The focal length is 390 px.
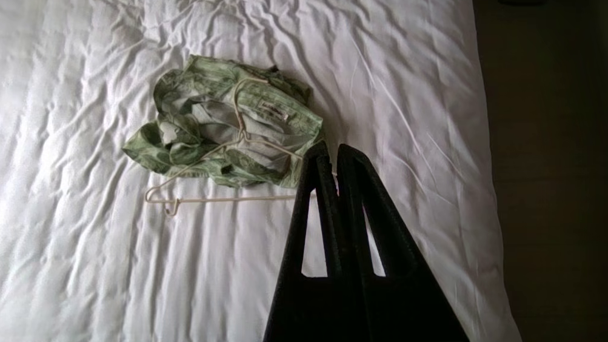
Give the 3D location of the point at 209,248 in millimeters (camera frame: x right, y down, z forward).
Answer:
(-169, 138, 693)

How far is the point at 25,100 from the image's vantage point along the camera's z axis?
855mm

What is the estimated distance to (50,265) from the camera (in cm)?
72.9

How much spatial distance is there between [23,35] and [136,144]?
0.482 m

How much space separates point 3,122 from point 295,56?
0.656 metres

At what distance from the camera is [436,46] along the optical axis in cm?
73.6

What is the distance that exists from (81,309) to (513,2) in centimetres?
161.9

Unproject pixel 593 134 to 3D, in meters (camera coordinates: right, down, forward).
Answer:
(0.931, -0.119, 1.238)

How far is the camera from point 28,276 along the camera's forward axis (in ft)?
2.386

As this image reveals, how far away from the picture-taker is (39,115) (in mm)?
839

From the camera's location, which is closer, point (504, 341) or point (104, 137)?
point (504, 341)

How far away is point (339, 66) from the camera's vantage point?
2.489 ft

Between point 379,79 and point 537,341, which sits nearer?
point 379,79

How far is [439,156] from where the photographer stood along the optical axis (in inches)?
26.23

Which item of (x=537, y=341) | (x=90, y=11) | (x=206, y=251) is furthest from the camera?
(x=537, y=341)

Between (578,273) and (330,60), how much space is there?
963 millimetres

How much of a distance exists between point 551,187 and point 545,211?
3.18 inches

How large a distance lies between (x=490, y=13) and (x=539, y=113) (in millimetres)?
437

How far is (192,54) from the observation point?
2.539ft

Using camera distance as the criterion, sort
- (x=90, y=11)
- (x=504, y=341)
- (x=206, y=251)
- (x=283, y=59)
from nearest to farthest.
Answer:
(x=504, y=341)
(x=206, y=251)
(x=283, y=59)
(x=90, y=11)

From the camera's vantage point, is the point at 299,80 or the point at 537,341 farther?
the point at 537,341

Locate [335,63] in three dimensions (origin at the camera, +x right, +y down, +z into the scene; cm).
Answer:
(6.1, -21.0, 76.2)

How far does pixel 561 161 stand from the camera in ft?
4.016
